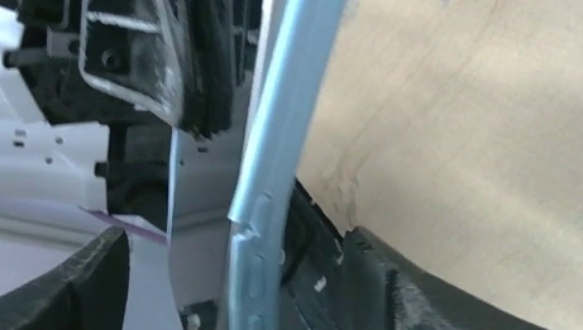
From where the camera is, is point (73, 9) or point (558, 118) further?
point (558, 118)

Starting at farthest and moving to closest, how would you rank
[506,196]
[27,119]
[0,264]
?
[0,264], [27,119], [506,196]

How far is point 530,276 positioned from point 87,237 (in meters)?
0.632

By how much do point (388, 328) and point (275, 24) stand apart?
6.1cm

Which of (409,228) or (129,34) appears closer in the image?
(129,34)

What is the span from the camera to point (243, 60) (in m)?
0.152

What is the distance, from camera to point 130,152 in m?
0.415

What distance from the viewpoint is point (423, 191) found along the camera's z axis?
1.150ft

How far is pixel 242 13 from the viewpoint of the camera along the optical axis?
0.158 metres

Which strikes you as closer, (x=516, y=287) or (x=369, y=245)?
(x=369, y=245)

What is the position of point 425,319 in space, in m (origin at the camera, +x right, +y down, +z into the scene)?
(0.021, 0.024, 0.086)

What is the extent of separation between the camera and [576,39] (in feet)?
0.948

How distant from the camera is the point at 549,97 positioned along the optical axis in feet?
0.963

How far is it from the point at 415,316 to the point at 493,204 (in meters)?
0.233

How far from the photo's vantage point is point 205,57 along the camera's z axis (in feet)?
0.501

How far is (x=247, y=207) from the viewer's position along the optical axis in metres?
0.115

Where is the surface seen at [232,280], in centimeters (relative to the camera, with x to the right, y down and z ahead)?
(-1.3, 2.5, 12.0)

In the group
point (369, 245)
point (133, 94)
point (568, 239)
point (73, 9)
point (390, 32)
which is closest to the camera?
point (369, 245)

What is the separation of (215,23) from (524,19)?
0.226m

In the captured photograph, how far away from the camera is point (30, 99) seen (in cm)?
31.7

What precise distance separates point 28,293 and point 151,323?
61.6cm

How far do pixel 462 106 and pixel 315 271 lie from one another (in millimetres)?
162

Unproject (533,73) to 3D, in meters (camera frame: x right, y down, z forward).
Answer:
(0.127, -0.048, 0.305)
